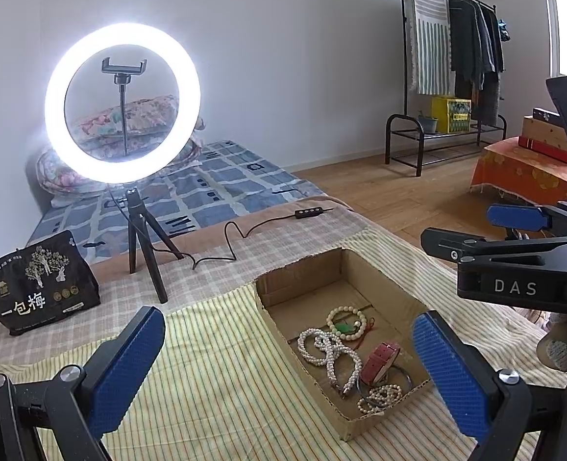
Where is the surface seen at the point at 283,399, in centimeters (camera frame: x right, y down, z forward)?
(-0.1, 20.4, 32.4)

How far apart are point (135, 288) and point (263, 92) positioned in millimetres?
1514

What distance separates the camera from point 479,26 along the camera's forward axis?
150.4cm

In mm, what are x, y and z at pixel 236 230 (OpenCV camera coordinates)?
(-110, 1, 701)

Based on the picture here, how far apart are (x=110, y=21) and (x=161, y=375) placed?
1684mm

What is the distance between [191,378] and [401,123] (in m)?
2.204

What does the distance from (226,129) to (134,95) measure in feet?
1.924

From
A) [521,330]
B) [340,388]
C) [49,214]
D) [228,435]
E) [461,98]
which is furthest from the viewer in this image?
[461,98]

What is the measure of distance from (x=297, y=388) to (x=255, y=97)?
169.0cm

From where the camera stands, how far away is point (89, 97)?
3.998 feet

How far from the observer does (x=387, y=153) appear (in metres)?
2.045

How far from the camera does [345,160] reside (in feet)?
7.152

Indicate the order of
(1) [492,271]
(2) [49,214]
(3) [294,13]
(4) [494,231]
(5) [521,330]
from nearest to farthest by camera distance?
1. (1) [492,271]
2. (5) [521,330]
3. (2) [49,214]
4. (4) [494,231]
5. (3) [294,13]

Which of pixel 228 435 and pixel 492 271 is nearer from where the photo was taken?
pixel 492 271

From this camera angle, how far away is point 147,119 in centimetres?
104.3

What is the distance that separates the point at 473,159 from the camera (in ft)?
7.073

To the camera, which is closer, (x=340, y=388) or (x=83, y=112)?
(x=340, y=388)

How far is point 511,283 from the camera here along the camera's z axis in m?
0.101

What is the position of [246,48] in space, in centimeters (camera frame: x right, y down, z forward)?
(-22.0, -106.0, 152.6)

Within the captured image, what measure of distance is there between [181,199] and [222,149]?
2.121 ft

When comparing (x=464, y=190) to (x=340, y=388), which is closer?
(x=340, y=388)

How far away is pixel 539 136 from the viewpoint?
4.178 ft

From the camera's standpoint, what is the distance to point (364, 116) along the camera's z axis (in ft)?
6.833
